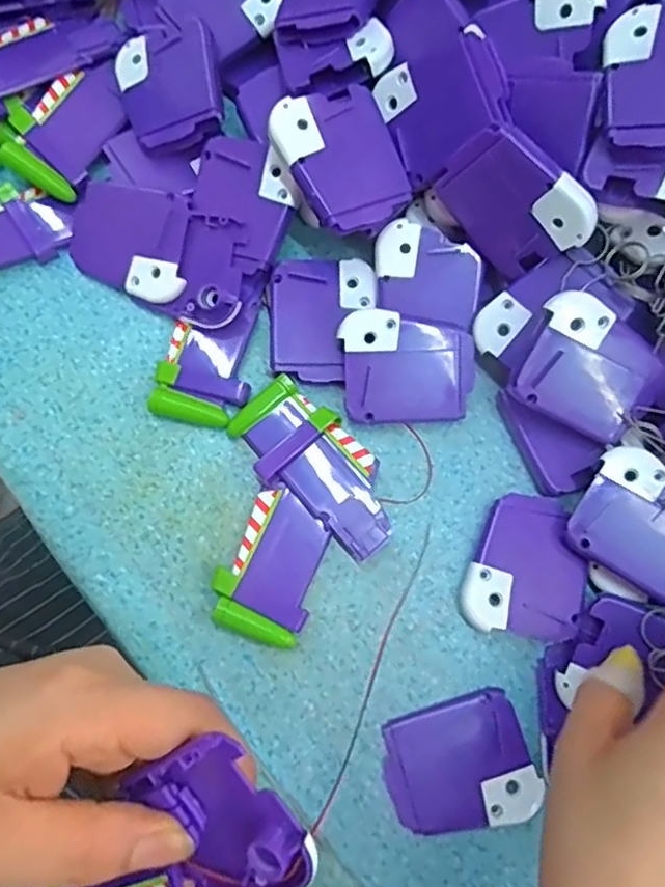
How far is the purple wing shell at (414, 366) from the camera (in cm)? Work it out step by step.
Edges: (344, 366), (474, 366)
Physical size ≈ 6.1 cm
Size in pixels = 474 - 344 = 130 px
Focal length ≈ 650 px
Depth = focal length · physical size / size in pixels = 650 · 6.1 / 130 = 30.5 cm
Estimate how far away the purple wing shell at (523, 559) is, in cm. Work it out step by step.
Edges: (523, 495), (523, 637)
Physical size ≈ 6.4 cm
Size in pixels = 637 - 495 = 142 px
Depth = focal length · physical size / size in pixels = 650 · 6.4 / 142 = 29.3 cm
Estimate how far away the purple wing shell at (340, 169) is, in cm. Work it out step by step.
Edges: (307, 95), (373, 233)
Physical size ≈ 6.9 cm
Size in pixels = √((373 - 307)² + (233 - 95)²) = 153 px
Depth = focal length · physical size / size in pixels = 650 · 6.9 / 153 = 29.3 cm
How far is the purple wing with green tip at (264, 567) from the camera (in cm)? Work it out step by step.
Edges: (290, 492), (242, 636)
Physical size ≈ 6.8 cm
Size in pixels = √((290 - 242)² + (636 - 492)²) = 152 px
Depth = focal length · physical size / size in pixels = 650 · 6.8 / 152 = 29.1 cm
